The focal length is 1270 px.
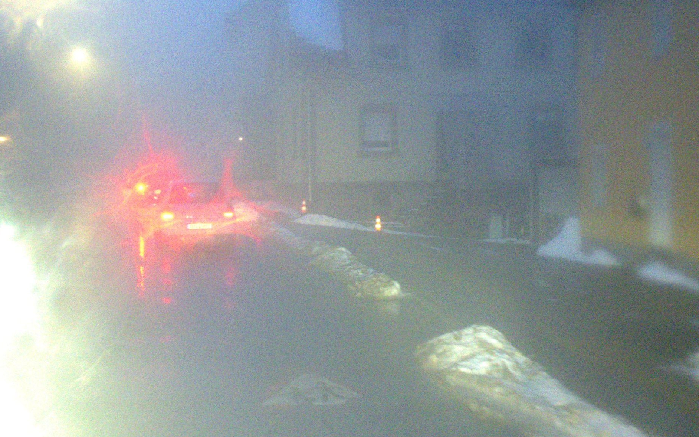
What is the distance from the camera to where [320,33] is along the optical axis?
40.1 metres

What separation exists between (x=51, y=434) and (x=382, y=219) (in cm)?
2948

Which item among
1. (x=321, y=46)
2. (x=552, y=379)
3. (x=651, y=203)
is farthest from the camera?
(x=321, y=46)

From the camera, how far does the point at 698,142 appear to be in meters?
22.0

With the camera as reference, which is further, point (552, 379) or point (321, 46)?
point (321, 46)

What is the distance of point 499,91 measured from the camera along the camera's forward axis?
132ft

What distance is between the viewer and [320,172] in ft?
129

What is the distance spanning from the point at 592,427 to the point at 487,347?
8.60 ft

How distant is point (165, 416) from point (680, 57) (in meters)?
16.6

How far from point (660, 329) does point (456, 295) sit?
3086 millimetres

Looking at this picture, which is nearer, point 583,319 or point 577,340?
point 577,340

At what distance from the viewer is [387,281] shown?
17.1 meters

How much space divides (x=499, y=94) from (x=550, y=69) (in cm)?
181

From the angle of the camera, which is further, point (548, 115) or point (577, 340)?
point (548, 115)

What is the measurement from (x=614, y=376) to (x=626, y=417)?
186 centimetres

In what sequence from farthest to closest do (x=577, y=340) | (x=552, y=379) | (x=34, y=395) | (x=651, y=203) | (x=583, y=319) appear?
(x=651, y=203) > (x=583, y=319) > (x=577, y=340) > (x=552, y=379) > (x=34, y=395)

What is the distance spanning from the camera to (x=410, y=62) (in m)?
40.0

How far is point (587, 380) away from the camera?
10.6 m

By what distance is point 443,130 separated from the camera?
4009cm

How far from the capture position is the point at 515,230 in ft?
130

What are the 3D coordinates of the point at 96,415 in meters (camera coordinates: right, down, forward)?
(-1.73, 1.34, 8.70)

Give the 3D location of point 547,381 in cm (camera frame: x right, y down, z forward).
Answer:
(161, 132, 1037)

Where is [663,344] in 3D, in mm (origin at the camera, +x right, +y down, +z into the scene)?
(3335, 1326, 13524)
